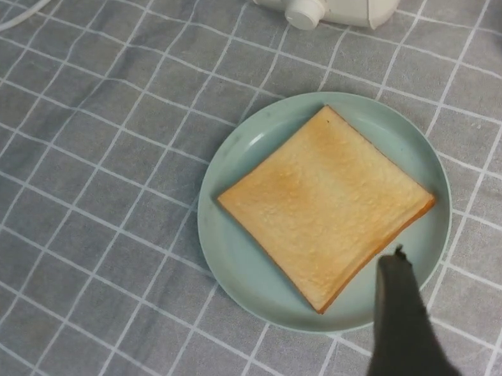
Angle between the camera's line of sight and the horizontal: 65 deg
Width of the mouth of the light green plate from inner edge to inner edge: 177 millimetres
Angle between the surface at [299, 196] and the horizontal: 16 deg
